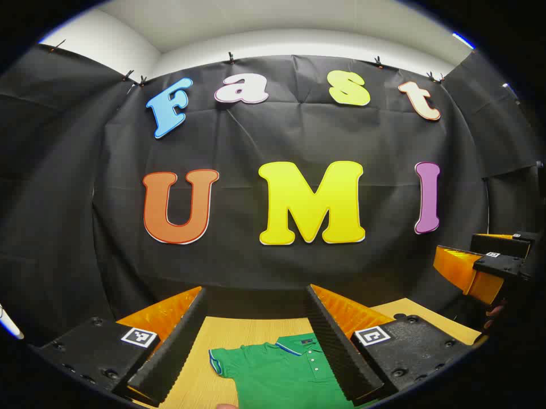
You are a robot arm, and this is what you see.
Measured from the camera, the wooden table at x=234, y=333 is 405 millimetres away.
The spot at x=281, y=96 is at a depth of 556 millimetres.
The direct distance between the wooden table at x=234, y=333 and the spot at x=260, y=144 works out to 673 millimetres.
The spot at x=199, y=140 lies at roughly 560 millimetres from the camera.
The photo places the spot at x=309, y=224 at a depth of 521 millimetres.
